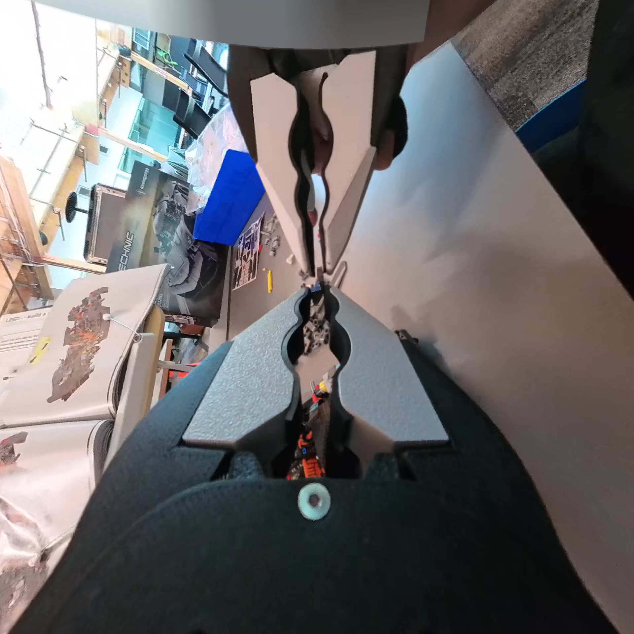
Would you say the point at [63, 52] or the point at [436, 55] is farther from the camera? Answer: the point at [63, 52]
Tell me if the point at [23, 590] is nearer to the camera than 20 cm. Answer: no
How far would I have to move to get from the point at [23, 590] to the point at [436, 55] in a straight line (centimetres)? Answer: 66.7 cm
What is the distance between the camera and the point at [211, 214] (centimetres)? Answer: 62.1 cm
